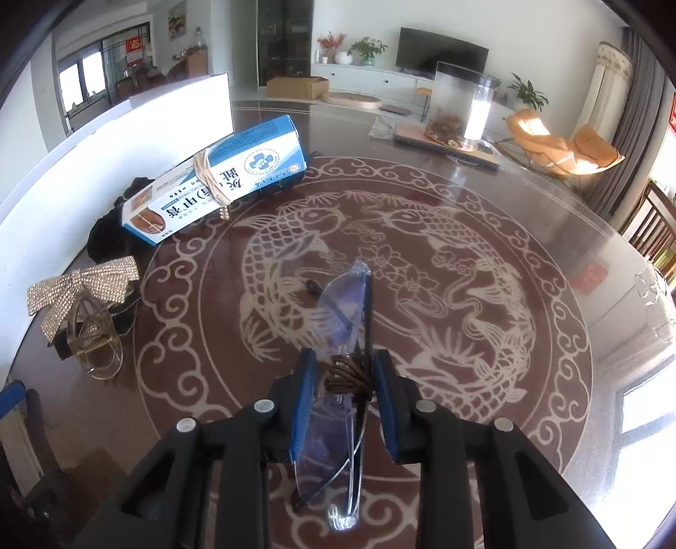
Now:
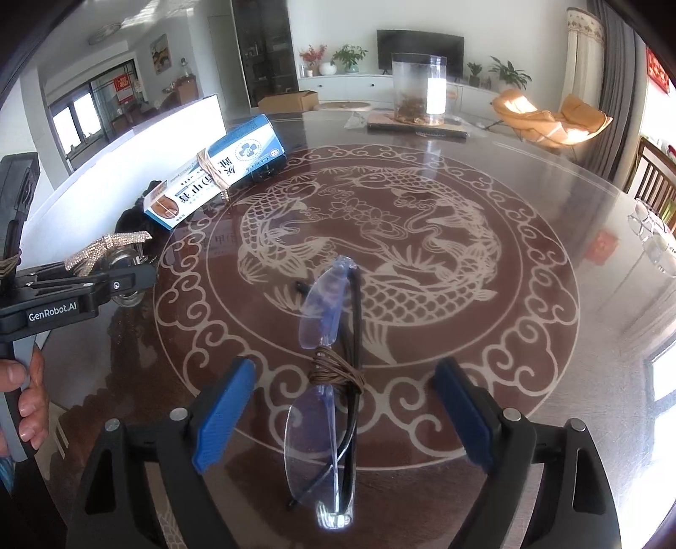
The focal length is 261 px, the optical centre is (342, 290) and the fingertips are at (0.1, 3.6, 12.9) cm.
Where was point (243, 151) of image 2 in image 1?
[255, 163]
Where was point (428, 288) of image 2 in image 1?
[465, 388]
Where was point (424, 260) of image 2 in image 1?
[463, 350]
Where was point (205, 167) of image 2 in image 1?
[203, 178]
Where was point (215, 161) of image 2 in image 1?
[216, 172]
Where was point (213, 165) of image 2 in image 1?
[213, 176]
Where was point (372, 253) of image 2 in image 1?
[408, 335]
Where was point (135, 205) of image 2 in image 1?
[114, 209]
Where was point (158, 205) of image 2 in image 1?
[140, 218]
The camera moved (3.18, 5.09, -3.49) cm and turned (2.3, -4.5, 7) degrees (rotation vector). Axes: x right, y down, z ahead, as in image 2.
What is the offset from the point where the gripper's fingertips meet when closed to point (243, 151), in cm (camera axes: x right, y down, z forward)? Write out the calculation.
In image 1: (255, 163)
Lens distortion: too large to triangulate
Estimated depth: about 19.3 cm
Right of the camera: about -8.7 cm
Down from the camera: about -12.1 cm
Offset = (right, down, depth) - fingertips = (-8.7, -12.1, 19.3) - (0.1, 3.6, 12.9) = (-8.8, -15.7, 6.4) cm
Would closing now pinch that exact spot? no
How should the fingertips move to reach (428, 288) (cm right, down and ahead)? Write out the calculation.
In image 1: (465, 388)
Lens distortion: too large to triangulate
Estimated depth: about 15.2 cm
Right of the camera: about 5.2 cm
Down from the camera: about -0.1 cm
Offset = (right, down, depth) - fingertips = (5.2, -0.1, 15.2) - (0.1, 3.6, 12.9) = (5.1, -3.7, 2.3) cm
Would closing now pinch that exact spot? no
